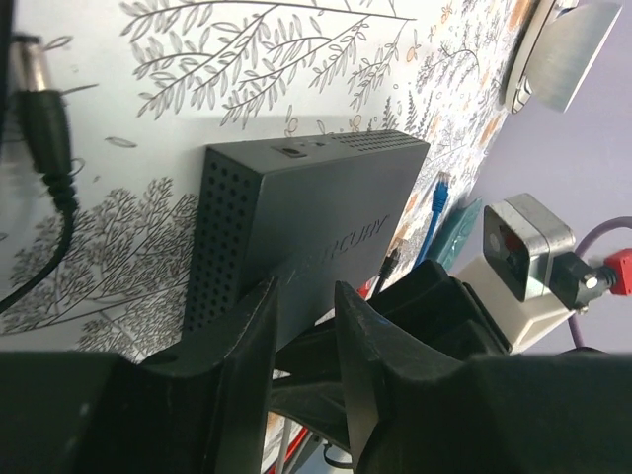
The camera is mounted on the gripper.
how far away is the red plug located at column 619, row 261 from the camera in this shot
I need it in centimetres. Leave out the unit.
17
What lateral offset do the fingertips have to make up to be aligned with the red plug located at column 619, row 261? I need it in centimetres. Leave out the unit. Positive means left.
-14
